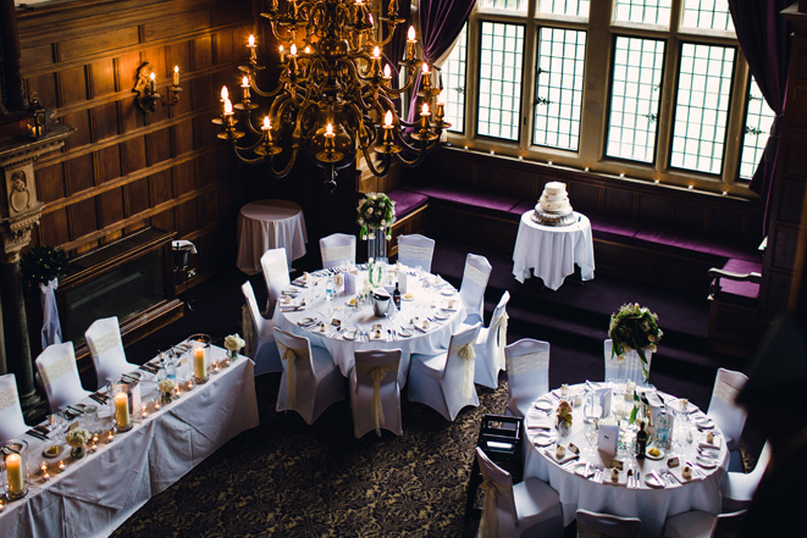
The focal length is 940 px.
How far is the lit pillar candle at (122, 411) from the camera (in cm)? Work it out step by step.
Edge pixels: (120, 391), (123, 431)
True span ≈ 29.7 cm
Span in the image = √((123 - 120)² + (431 - 391)²) = 40 px
Distance from the camera = focal length · true span / span in the image = 940 · 29.7 / 40 = 698.0 cm
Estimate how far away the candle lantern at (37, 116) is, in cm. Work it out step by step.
Edge pixels: (34, 92), (37, 140)
True span ≈ 38.8 cm
Span in the image = √((37 - 34)² + (140 - 92)²) = 48 px
Distance from the camera = focal length · true span / span in the image = 940 · 38.8 / 48 = 759.8 cm
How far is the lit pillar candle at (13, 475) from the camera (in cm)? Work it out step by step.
Edge pixels: (13, 452), (16, 497)
True span ≈ 29.5 cm
Span in the image = √((16 - 13)² + (497 - 452)²) = 45 px
Distance from the camera = focal length · true span / span in the image = 940 · 29.5 / 45 = 616.2 cm
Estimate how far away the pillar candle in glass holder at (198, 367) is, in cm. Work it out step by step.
Edge pixels: (198, 346), (200, 383)
True span ≈ 30.2 cm
Span in the image = √((200 - 198)² + (383 - 346)²) = 37 px
Distance from the camera = focal length · true span / span in the image = 940 · 30.2 / 37 = 767.2 cm
